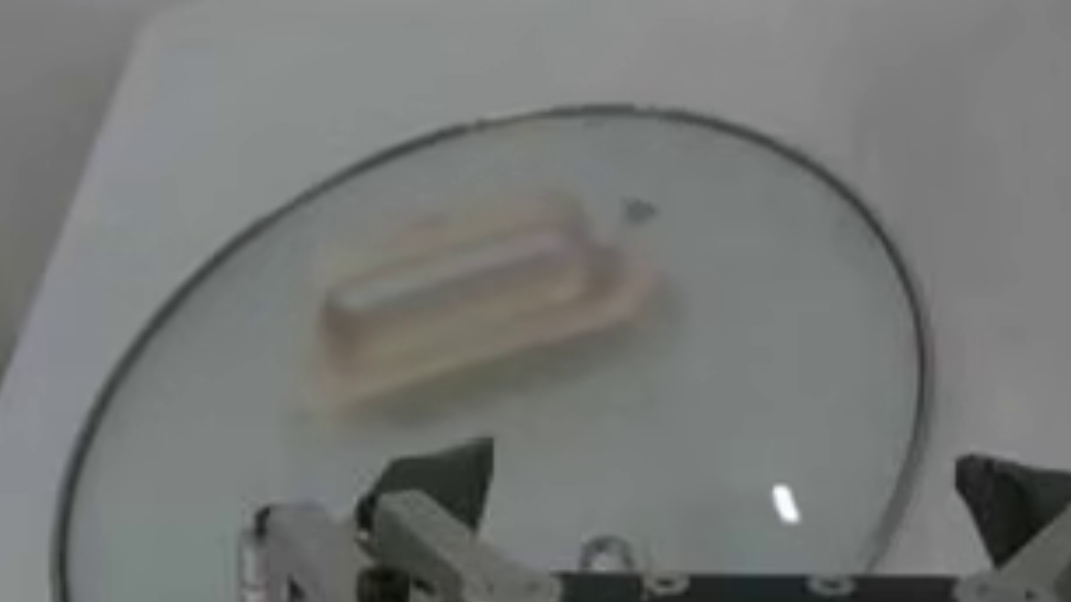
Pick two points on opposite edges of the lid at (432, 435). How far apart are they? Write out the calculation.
Real size ≈ 28.2 cm
Edges: (55, 587), (893, 251)
Apparent size = √((893 - 55)² + (587 - 251)²) = 903 px
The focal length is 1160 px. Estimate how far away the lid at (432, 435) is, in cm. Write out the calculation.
Depth = focal length × real size / apparent size = 1160 × 28.2 / 903 = 36.2 cm
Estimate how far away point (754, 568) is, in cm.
30.9
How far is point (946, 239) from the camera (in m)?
0.396
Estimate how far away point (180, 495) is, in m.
0.361
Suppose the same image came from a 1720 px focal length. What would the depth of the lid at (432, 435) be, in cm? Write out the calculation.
Depth = focal length × real size / apparent size = 1720 × 28.2 / 903 = 53.7 cm
